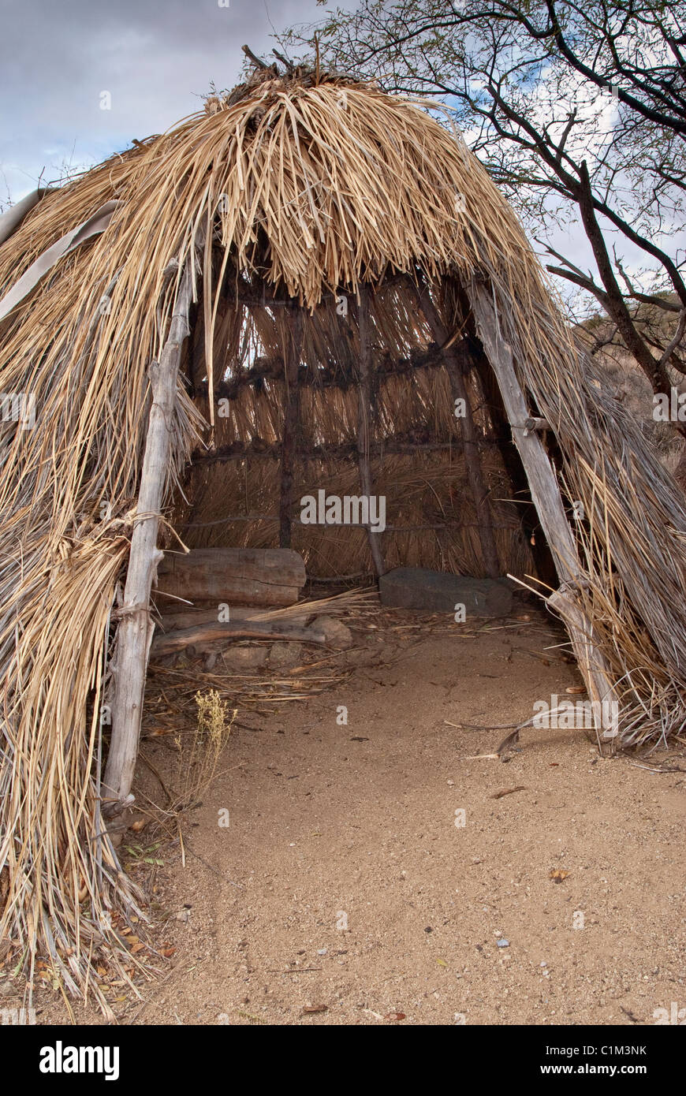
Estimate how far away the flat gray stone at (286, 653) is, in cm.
519.1
